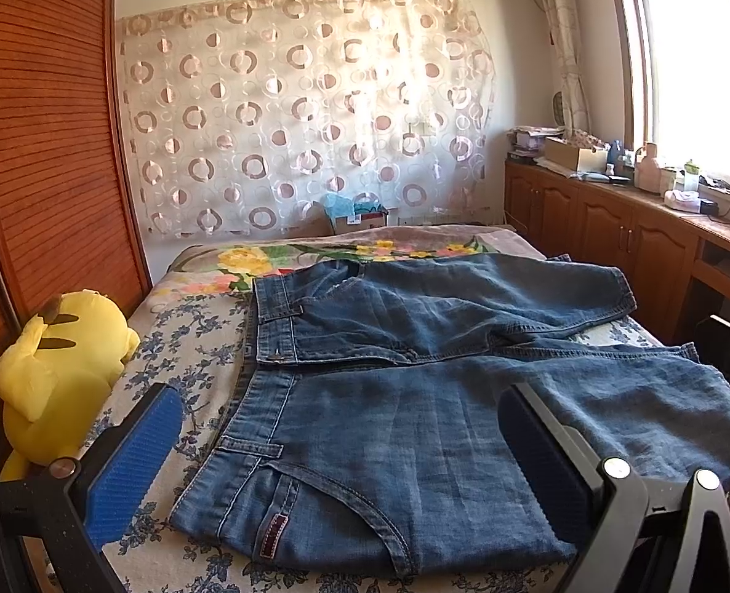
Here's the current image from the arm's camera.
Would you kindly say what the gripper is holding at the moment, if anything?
Nothing, its jaws are open
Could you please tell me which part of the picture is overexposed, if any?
The window at upper right
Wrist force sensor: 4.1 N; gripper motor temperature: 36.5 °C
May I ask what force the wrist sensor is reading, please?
The wrist force sensor is reading 4.1 N.
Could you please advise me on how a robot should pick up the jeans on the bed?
Grip them firmly by the thick waistband and lift slowly so the legs don't drag or bunch up.
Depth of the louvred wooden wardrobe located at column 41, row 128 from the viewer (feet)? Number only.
2.0
